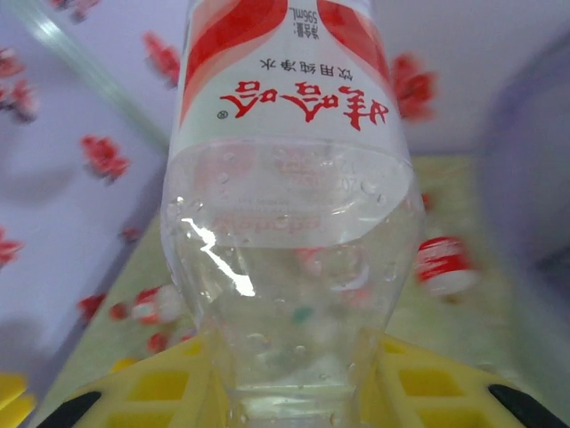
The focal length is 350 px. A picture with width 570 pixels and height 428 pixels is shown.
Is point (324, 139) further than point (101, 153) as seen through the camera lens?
No

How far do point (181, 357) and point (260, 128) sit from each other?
2.17 inches

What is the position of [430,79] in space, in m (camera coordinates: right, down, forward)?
(0.191, -0.180, 0.460)

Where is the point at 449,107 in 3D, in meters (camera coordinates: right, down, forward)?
(0.227, -0.150, 0.484)

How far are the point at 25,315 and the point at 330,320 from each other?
2.656ft

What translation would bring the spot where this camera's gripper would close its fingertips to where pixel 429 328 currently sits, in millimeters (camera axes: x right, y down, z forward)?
(169, 100, 321)

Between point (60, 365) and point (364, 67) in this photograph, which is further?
point (60, 365)

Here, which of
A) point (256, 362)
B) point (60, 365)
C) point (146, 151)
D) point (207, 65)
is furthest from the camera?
point (146, 151)

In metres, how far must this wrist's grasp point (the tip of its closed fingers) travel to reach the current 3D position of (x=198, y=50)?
0.087

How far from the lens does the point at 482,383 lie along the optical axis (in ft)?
0.207

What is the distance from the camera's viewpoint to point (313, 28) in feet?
0.306

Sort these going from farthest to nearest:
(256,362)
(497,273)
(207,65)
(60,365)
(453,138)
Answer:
1. (60,365)
2. (453,138)
3. (497,273)
4. (207,65)
5. (256,362)

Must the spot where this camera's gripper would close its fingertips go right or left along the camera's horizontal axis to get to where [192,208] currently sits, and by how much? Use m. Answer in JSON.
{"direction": "left", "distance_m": 0.024}

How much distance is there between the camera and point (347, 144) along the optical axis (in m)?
0.087

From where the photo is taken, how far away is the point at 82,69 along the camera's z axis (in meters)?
0.706

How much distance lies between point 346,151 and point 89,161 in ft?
2.612

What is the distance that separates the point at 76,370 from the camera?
64.5 cm

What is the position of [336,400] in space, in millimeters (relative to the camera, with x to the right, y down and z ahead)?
(10, 39, 72)

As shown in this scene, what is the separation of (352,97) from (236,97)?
0.030 meters

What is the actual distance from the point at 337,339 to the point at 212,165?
49mm

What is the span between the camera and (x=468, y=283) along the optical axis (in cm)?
39.6

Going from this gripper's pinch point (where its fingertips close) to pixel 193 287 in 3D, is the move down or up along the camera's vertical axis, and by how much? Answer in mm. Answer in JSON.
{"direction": "up", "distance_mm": 20}

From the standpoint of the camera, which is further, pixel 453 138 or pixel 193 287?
pixel 453 138

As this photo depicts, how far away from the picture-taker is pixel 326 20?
96 millimetres

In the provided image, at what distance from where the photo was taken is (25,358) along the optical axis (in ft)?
2.217

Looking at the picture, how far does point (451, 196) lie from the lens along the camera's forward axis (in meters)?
0.494
